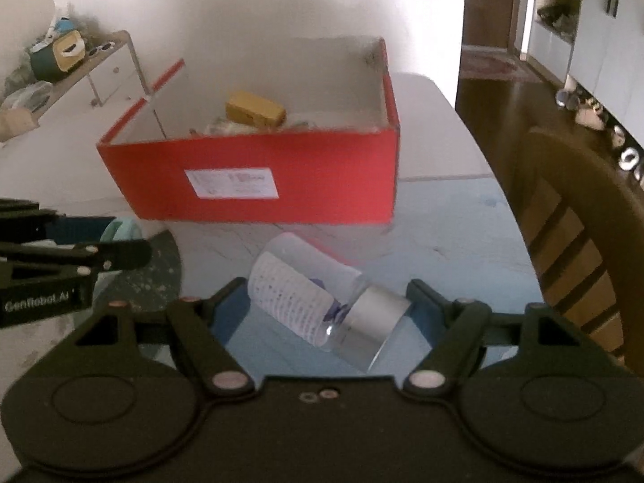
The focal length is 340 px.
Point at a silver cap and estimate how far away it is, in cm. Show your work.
Pixel: (375, 320)
Opposite edges: (348, 312), (388, 337)
Apparent span = sqrt((388 - 348)**2 + (337 - 312)**2) = 47 px
Real span ~ 1.6 cm
Distance from the camera = focal length * real span / apparent span = 340 * 1.6 / 47 = 11.6 cm
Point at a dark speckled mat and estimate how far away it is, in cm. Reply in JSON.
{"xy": [158, 273], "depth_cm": 28.2}
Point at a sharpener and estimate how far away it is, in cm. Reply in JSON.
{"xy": [122, 230], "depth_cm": 18.0}
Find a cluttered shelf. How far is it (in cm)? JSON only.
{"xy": [59, 71], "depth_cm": 77.3}
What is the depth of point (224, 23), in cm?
102.6
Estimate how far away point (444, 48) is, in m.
1.090
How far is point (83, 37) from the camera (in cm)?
87.4
